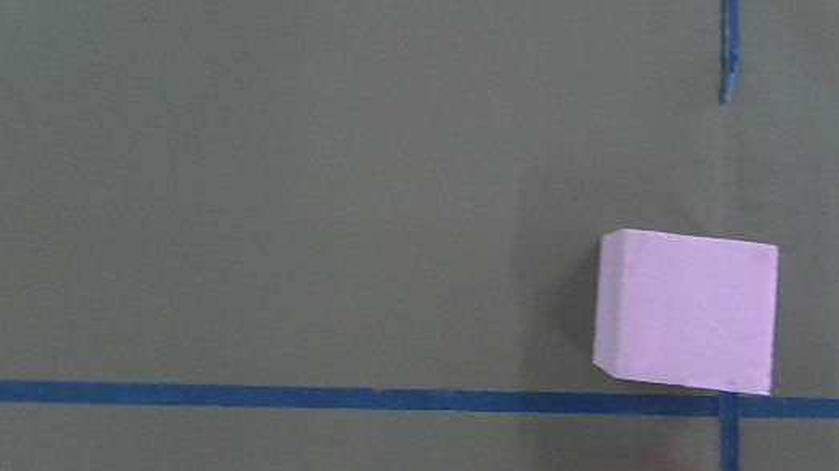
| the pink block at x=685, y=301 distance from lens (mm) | 296 |
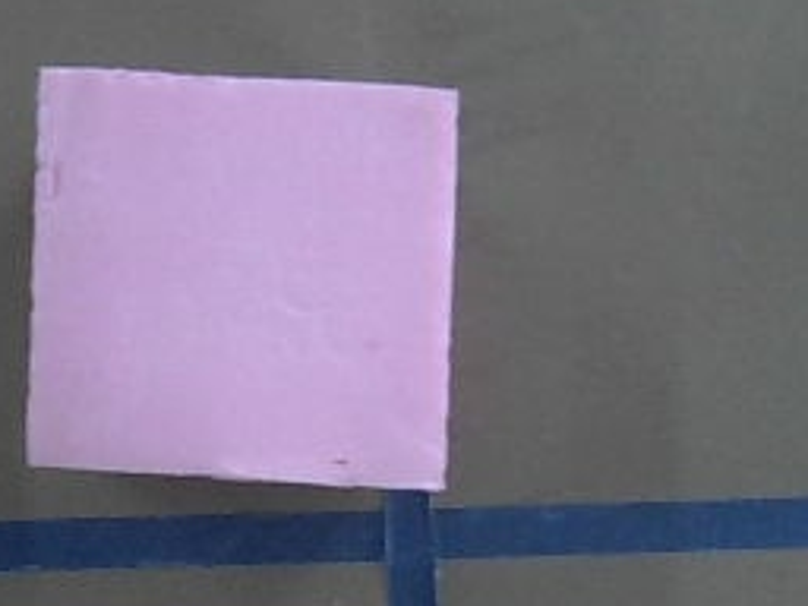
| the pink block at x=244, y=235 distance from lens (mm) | 216 |
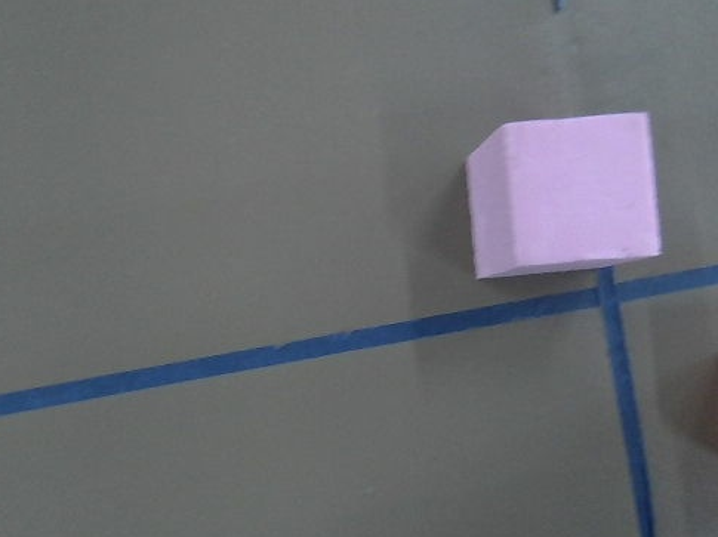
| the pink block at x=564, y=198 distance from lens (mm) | 285 |
